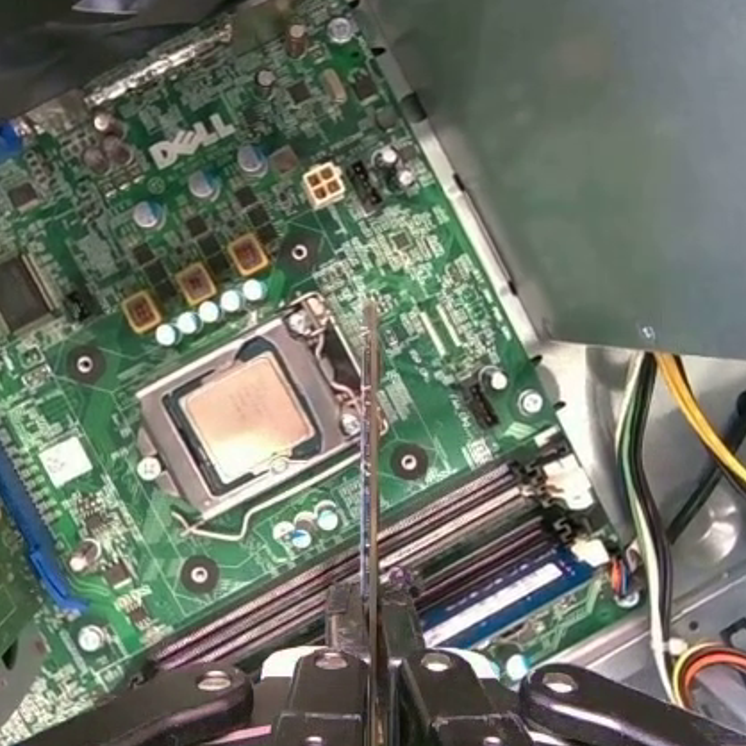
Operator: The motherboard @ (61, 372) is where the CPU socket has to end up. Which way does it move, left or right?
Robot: left
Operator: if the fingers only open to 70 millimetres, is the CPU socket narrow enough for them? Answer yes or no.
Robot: yes
